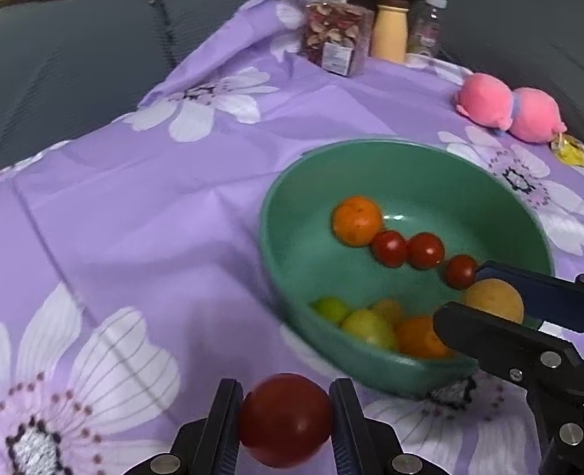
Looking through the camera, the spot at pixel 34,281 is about 285 millimeters away.
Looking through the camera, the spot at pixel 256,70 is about 599 millimeters away.
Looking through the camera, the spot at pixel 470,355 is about 122 millimeters away.
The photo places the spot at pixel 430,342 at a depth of 226 millimeters.
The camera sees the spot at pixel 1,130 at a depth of 416 millimeters.
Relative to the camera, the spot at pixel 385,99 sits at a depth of 558 millimeters.
